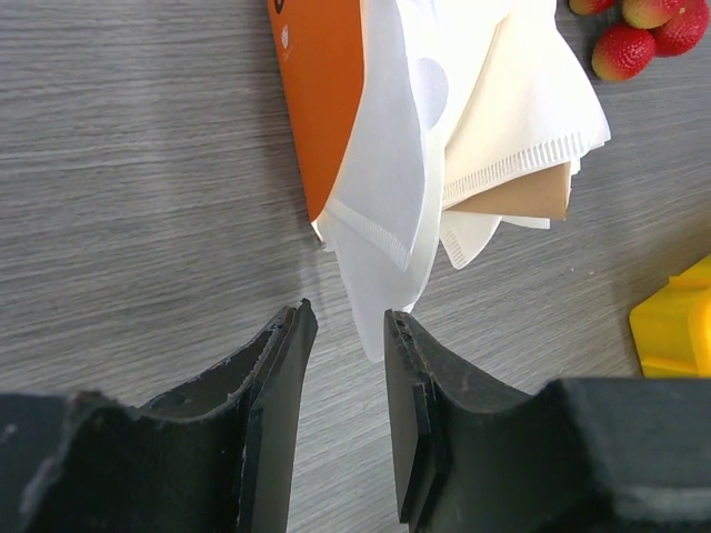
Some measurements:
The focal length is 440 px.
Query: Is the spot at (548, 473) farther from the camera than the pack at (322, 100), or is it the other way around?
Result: pack at (322, 100)
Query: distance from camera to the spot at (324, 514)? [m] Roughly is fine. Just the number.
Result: 0.22
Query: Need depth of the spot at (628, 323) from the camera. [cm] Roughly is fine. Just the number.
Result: 34
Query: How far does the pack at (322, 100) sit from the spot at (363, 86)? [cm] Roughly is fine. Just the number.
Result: 4
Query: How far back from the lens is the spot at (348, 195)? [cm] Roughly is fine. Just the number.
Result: 16
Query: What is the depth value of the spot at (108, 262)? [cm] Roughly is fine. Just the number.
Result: 18
